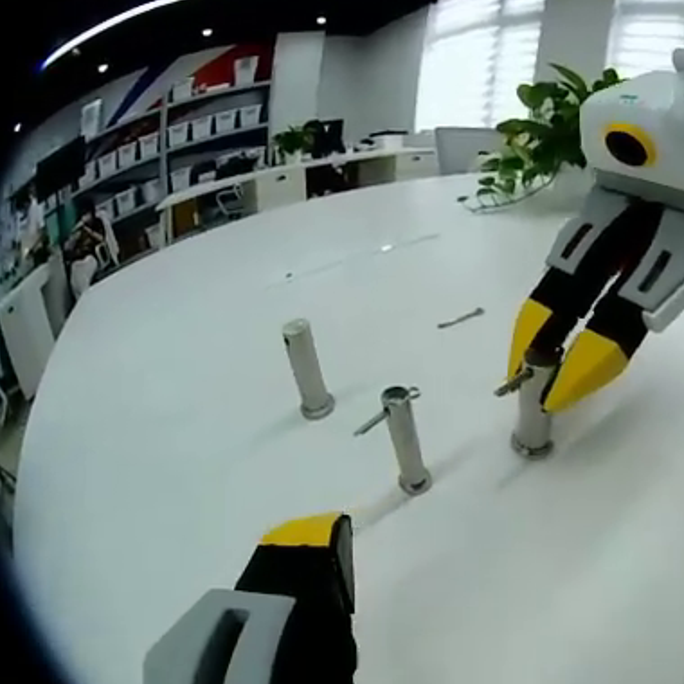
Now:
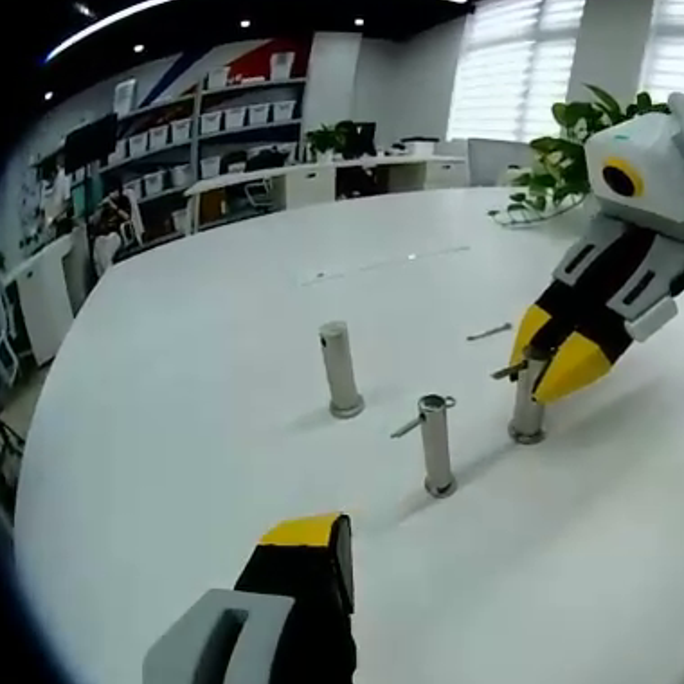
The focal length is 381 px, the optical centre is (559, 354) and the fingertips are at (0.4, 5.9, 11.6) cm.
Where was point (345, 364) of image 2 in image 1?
[310, 362]
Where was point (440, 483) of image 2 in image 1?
[413, 479]
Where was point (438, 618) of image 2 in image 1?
[423, 622]
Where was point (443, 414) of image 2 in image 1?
[408, 406]
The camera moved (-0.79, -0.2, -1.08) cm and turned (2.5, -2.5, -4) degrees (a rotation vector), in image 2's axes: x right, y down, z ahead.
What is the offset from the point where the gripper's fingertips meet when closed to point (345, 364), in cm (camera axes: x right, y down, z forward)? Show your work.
In image 1: (310, 362)
Lens distortion: too large to triangulate
Estimated depth ~ 22.2 cm
Right of the camera ~ -14.1 cm
Down from the camera ~ 0.7 cm
Offset = (right, down, depth) - fingertips = (-14.1, 0.7, 22.2) - (0.4, 5.9, 11.6) = (-14.5, -5.2, 10.6) cm
Between the fingers? no
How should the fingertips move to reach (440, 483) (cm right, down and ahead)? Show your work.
In image 1: (413, 479)
Lens distortion: too large to triangulate
Estimated depth ~ 19.7 cm
Right of the camera ~ -6.7 cm
Down from the camera ~ 7.2 cm
Offset = (right, down, depth) - fingertips = (-6.7, 7.2, 19.7) - (0.4, 5.9, 11.6) = (-7.1, 1.3, 8.1) cm
Between the fingers? no
